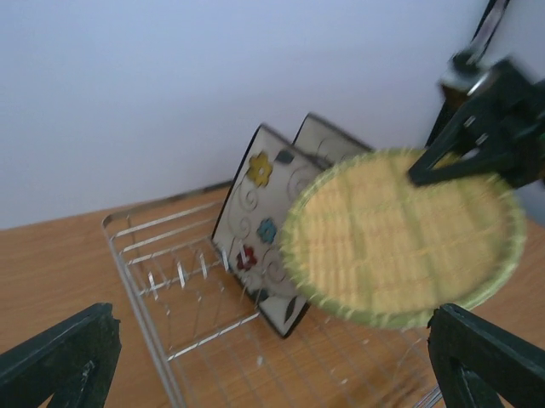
> Holding the gripper in place, would the rack @ (218, 356) need a rightward shift to come in line with it? Return a boolean.
True
> left or right: which way does the tan woven plate @ (381, 250) go to reach the rack @ (218, 356)?
Left
> Would a robot that picked up the rack @ (218, 356) and carried it to the tan woven plate @ (381, 250) need to move it farther from the camera or closer to the camera?
Closer
> Which vertical direction in the frame moves the gripper toward the rack @ (218, 356)?
Down
